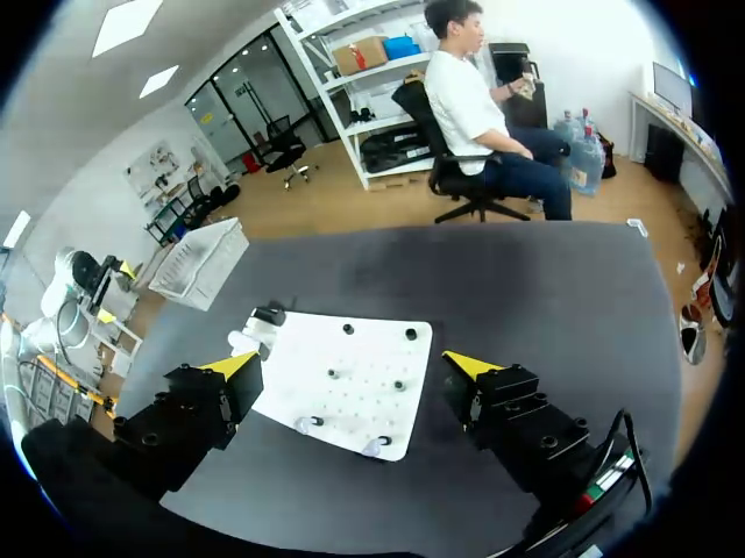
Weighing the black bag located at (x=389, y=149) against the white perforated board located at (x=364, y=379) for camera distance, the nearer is the white perforated board.
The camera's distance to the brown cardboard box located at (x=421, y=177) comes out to 1895 millimetres.
